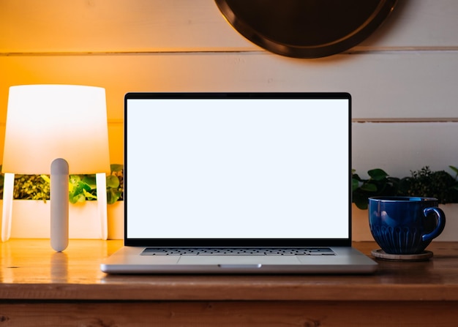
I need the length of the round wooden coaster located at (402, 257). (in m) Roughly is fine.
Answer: about 0.1 meters
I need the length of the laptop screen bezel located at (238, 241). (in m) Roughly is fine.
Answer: about 0.3 meters
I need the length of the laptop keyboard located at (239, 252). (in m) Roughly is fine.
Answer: about 0.3 meters
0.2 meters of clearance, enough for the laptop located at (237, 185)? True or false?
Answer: false
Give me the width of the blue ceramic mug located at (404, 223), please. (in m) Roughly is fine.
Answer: about 0.1 meters
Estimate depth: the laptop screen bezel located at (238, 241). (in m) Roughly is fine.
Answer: about 1.3 meters
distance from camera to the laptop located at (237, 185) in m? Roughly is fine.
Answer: about 1.3 meters
